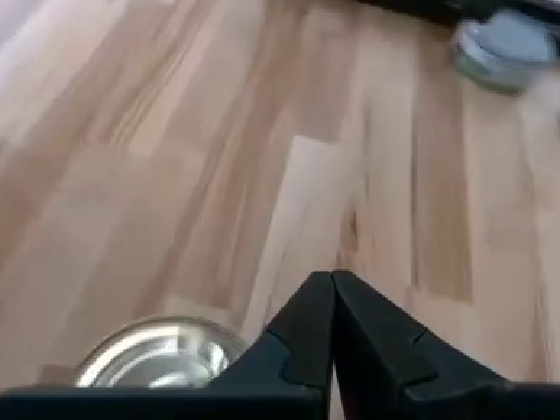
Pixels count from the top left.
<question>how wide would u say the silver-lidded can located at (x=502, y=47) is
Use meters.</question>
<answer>Approximately 0.082 meters.</answer>
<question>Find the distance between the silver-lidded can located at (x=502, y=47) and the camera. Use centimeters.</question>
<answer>It's roughly 40.4 centimeters from the lens.</answer>
